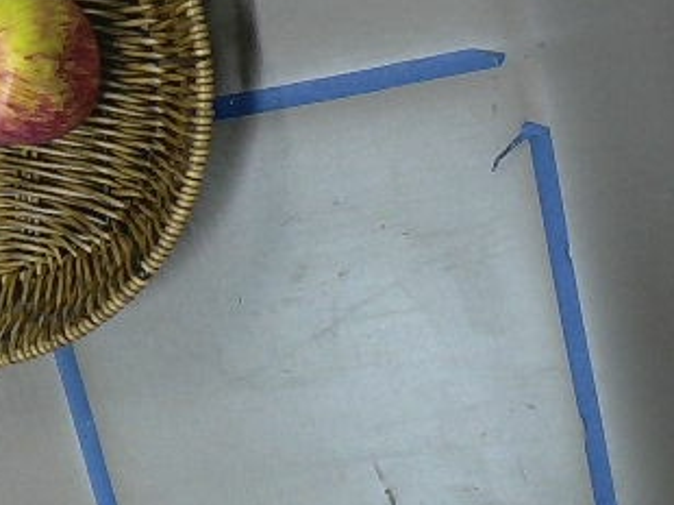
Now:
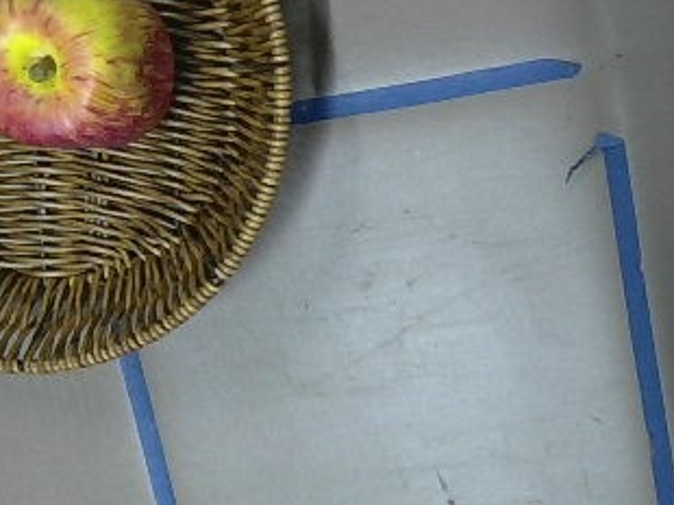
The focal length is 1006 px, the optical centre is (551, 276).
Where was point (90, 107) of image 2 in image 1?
[9, 103]
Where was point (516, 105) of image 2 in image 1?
[441, 95]
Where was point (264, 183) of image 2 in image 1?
[188, 177]
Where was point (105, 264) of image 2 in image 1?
[37, 261]
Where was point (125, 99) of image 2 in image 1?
[44, 94]
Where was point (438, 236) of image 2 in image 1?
[368, 227]
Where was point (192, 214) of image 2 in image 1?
[122, 210]
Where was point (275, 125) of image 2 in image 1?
[198, 118]
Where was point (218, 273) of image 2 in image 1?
[144, 266]
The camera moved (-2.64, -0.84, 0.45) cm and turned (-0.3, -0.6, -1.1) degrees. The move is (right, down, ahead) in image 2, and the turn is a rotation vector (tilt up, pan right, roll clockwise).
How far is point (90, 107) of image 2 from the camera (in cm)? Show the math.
Same point in image 1: (9, 103)
Lens distortion: small
Corrected for the turn = (9, 103) rotated by (0.3, 0.6, 1.1) degrees = (25, 88)
Disparity in x = 25 - 90 = -65 px
Pixels from centre = 25 - 551 = -526 px
Depth = (focal length · move right - pixels from centre · move ahead) / disparity = (1006 · (-2.64) - (-526) · 0.45) / (-65) = (-2655.84 - (-236.7)) / (-65) = -2419.14 / (-65) = 37.2 cm
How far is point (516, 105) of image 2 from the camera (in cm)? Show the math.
Same point in image 1: (441, 95)
Lens distortion: small
Corrected for the turn = (441, 95) rotated by (0.3, 0.6, 1.1) degrees = (455, 88)
Disparity in x = 455 - 516 = -61 px
Pixels from centre = 455 - 551 = -96 px
Depth = (focal length · move right - pixels from centre · move ahead) / disparity = (1006 · (-2.64) - (-96) · 0.45) / (-61) = (-2655.84 - (-43.2)) / (-61) = -2612.64 / (-61) = 42.8 cm
